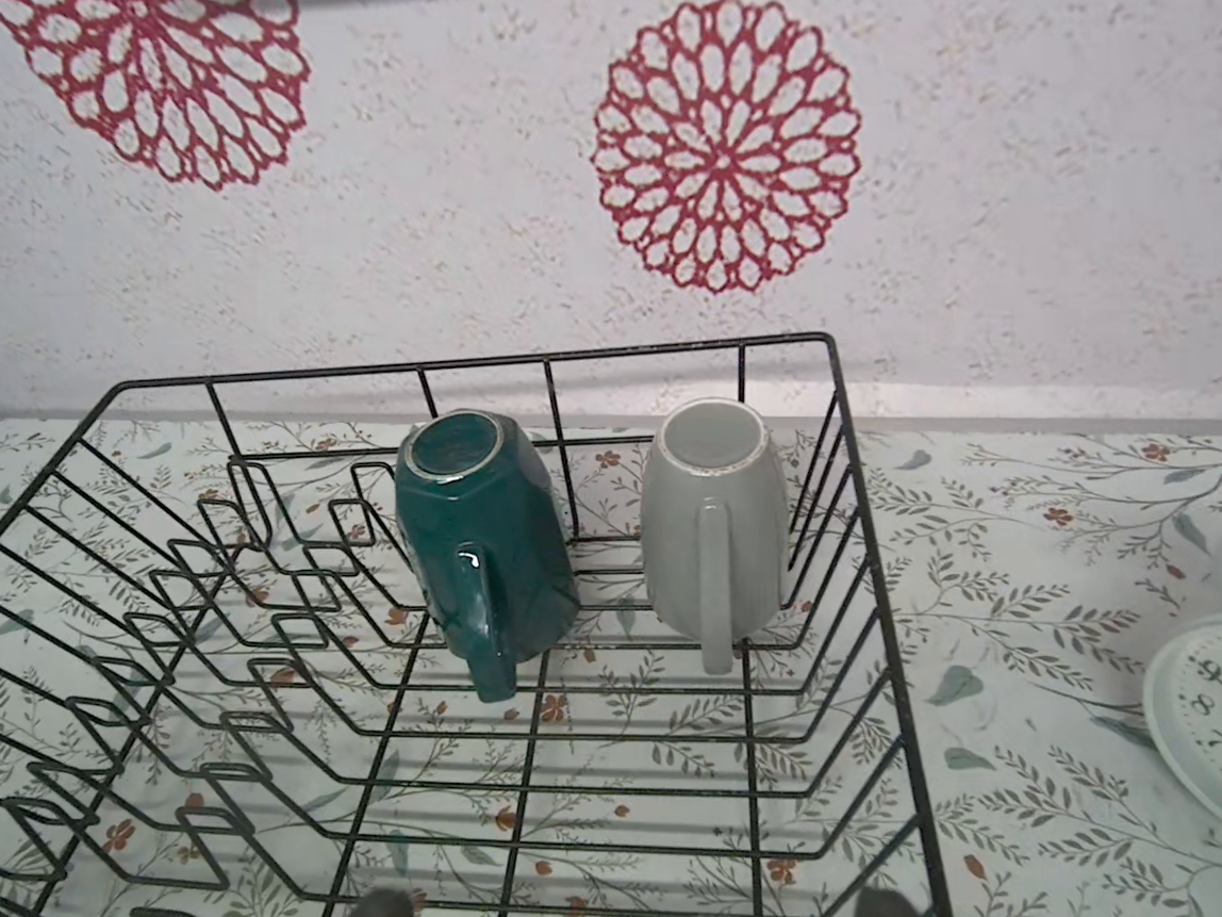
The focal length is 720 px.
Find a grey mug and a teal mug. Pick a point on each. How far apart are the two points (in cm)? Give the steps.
Grey mug: at (717, 524), depth ≈ 32.7 cm
Teal mug: at (476, 510), depth ≈ 33.4 cm
Gap across the image ≈ 11.2 cm
Depth gap = 33.4 - 32.7 = 0.7 cm
Straight-line distance = √(gap across the image² + depth gap²) = √(11.2² + 0.7²) = 11.2 cm
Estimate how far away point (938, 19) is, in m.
0.395
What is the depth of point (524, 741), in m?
0.391
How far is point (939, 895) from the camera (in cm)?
20.7
